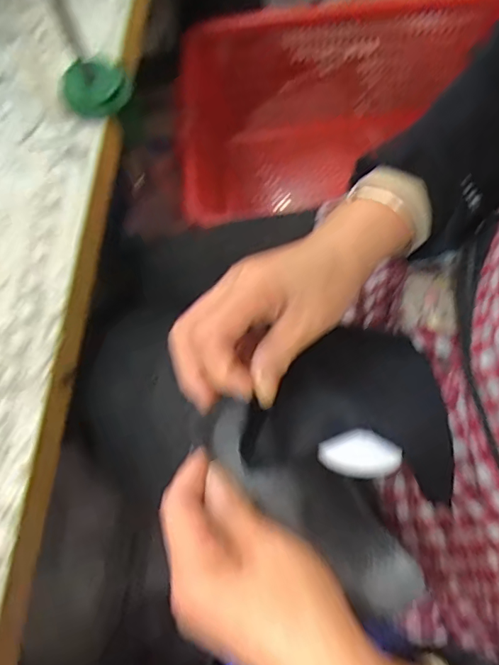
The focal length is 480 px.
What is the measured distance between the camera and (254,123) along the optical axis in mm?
1053

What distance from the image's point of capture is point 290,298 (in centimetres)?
27.8

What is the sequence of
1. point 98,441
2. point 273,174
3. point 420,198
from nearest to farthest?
point 420,198
point 98,441
point 273,174

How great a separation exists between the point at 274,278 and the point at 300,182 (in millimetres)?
794

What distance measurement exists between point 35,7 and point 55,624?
959mm

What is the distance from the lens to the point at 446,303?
34.5 centimetres

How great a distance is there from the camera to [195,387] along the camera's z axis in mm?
289

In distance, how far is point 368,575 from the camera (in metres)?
0.278

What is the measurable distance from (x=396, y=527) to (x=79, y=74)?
1.483 feet

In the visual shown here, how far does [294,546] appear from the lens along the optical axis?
0.239m

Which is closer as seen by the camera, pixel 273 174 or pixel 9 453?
pixel 9 453

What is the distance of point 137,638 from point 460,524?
84.3cm

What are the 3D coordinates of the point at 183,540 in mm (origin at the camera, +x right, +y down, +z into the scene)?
(-33, 104, 241)

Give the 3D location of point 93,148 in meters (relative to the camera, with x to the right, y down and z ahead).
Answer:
(-0.135, -0.159, 0.416)

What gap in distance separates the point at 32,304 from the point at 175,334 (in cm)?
14.3

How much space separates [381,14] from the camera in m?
0.855

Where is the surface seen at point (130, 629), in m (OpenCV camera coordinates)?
(-0.231, 0.578, 0.934)

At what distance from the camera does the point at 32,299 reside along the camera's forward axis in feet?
1.208

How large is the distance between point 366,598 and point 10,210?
0.390 metres

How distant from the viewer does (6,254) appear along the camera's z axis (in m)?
0.385

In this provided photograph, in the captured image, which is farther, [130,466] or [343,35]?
[343,35]

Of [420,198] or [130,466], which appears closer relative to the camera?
[420,198]

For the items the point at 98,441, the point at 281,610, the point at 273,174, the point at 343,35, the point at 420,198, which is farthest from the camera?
the point at 273,174
